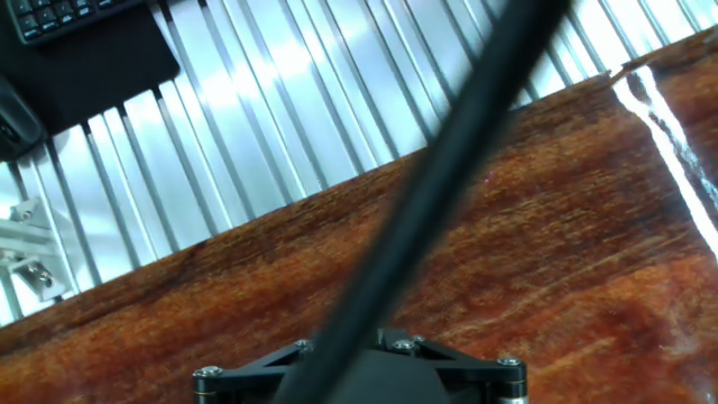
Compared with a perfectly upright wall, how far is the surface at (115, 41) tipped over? 87 deg
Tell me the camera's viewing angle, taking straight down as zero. 11 deg
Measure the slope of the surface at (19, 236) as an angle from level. 89 deg
